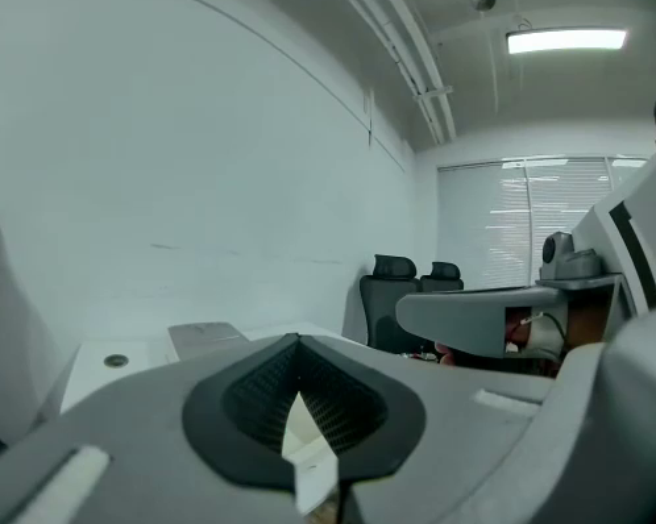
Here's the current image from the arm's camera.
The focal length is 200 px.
What distance is the lid @ x=203, y=336 from the camera at?
A: 64 in
B: 18 in
C: 10 in
D: 34 in

B: 18 in

Distance, the lid @ x=203, y=336 to point x=160, y=275?
A: 15 in
B: 10 in
C: 23 in

B: 10 in

what depth is point x=235, y=232 at
A: 90 in
B: 40 in
C: 60 in
D: 27 in

D: 27 in

